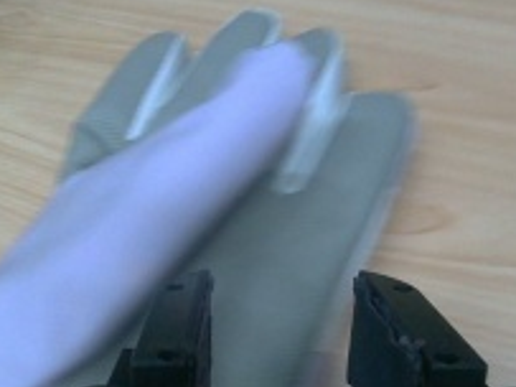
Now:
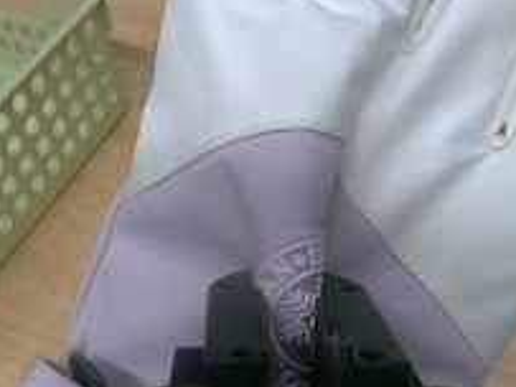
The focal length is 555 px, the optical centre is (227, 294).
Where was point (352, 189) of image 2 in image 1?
out of view
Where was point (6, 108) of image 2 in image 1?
out of view
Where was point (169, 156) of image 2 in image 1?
moved
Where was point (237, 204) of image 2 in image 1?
out of view
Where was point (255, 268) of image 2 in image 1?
moved
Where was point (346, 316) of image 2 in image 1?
on the gripper
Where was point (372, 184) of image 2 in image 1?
out of view
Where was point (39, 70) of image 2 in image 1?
out of view
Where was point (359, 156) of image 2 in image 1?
out of view
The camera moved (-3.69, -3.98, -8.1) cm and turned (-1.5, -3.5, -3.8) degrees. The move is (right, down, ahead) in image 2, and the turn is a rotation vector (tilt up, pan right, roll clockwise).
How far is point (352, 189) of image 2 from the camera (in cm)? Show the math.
In image 1: out of view, so can't triangulate
Estimated depth ≈ 11.1 cm
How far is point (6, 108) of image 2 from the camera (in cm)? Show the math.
In image 1: out of view, so can't triangulate
Estimated depth ≈ 26.6 cm
